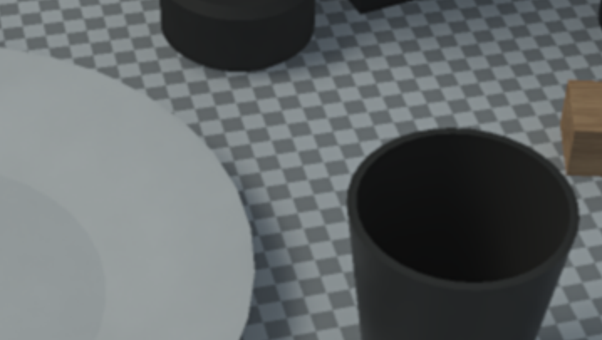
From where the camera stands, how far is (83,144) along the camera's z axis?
616mm

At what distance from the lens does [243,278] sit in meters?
0.55

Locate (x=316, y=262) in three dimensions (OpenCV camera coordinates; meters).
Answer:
(0.006, 0.035, 0.588)

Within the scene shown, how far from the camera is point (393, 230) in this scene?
20.42 inches

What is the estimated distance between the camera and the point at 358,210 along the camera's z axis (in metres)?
0.49

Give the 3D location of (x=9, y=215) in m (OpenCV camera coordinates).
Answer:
(-0.111, 0.018, 0.597)

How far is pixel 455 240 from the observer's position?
0.53 metres

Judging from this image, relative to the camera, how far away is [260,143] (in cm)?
63.7

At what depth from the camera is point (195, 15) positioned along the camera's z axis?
651 mm

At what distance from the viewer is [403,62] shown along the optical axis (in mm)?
679

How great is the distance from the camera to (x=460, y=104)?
0.66 meters
